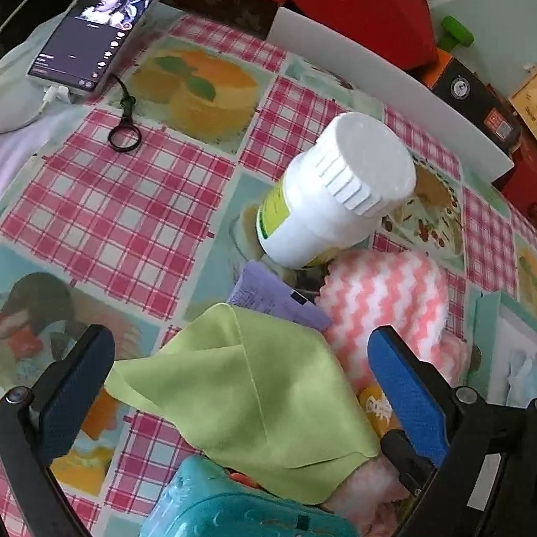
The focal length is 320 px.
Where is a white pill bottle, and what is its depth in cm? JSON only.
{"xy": [334, 193], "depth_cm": 13.4}
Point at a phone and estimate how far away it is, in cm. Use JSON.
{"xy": [80, 53], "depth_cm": 20.8}
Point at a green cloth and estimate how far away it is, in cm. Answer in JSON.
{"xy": [253, 390], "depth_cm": 15.0}
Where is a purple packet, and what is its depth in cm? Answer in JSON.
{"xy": [259, 291], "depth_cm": 18.3}
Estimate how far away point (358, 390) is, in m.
0.162
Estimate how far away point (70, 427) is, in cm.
6.8
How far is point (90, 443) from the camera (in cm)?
13.4
